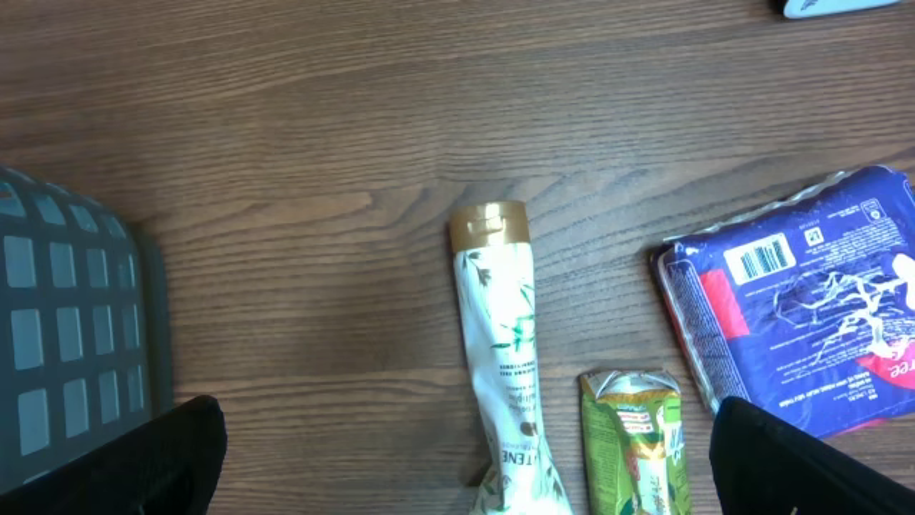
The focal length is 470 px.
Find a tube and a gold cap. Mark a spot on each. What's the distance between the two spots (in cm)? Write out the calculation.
Tube: at (522, 488), depth ~ 24.8 cm
Gold cap: at (488, 223), depth ~ 26.8 cm
Difference across the image ~ 14.4 cm
Depth difference = 26.8 - 24.8 = 2.0 cm
Straight-line distance = sqrt(difference across the image**2 + depth difference**2) = sqrt(14.4**2 + 2.0**2) = 14.5 cm
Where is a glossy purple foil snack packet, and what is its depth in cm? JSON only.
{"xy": [787, 283], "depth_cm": 24.3}
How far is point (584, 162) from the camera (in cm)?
31.2
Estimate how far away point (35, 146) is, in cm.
34.3
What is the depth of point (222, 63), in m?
0.34
